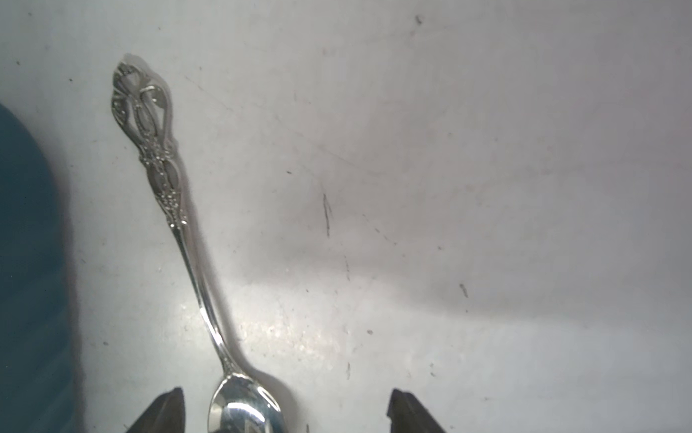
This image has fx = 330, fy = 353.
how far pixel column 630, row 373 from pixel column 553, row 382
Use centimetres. 2.3 cm
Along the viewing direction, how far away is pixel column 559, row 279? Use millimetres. 120 mm
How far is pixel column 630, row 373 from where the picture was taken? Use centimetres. 12.9 cm
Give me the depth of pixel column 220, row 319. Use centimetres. 12.2 cm
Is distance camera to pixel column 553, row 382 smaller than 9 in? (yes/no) yes
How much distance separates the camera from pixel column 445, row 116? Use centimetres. 10.7 cm
